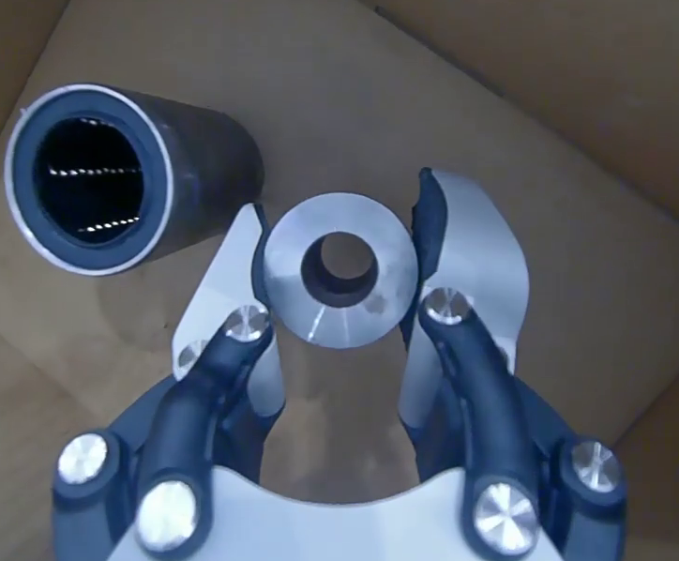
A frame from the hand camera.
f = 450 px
Q1. Would you say the spot at pixel 10,106 sits under 9 centimeters away from the camera? Write 1 for yes and 0 for no.
A1. 0

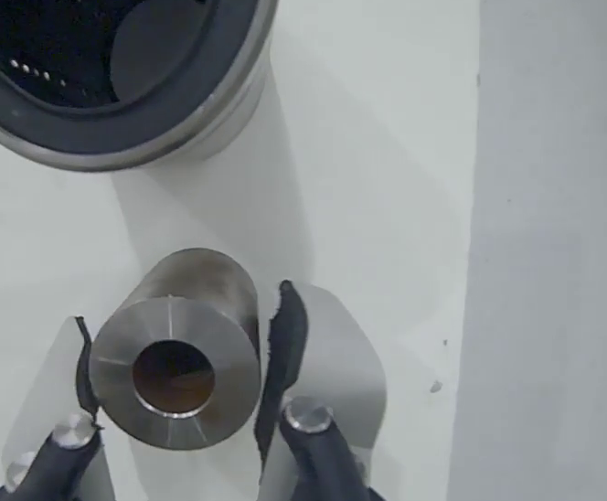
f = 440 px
Q2. Would you say the small steel cylinder @ 175,377 sits under 20 centimeters away from the camera? Write 1 for yes and 0 for no.
A2. 1

